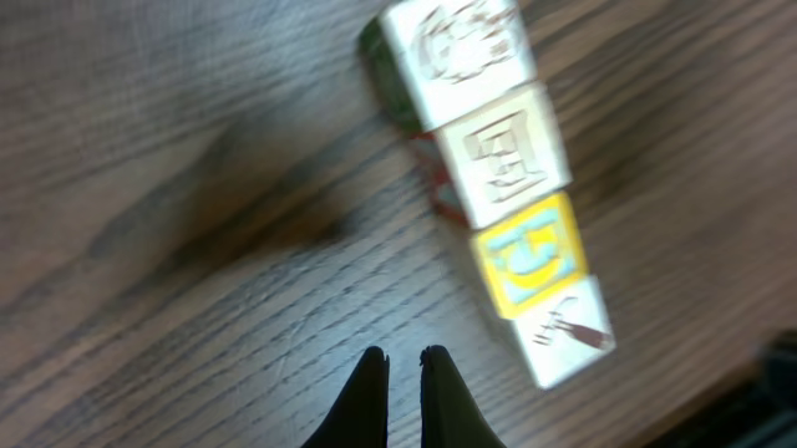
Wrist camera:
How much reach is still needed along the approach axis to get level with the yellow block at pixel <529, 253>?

The forward offset of the yellow block at pixel <529, 253> from the gripper's fingertips along the gripper's pointing direction is 3.0 cm.

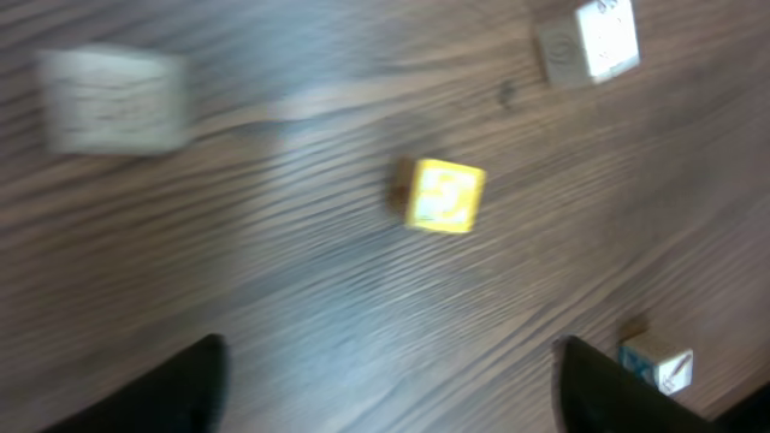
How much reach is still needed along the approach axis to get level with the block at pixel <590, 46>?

The forward offset of the block at pixel <590, 46> from the gripper's fingertips along the gripper's pointing direction is 12.3 cm.

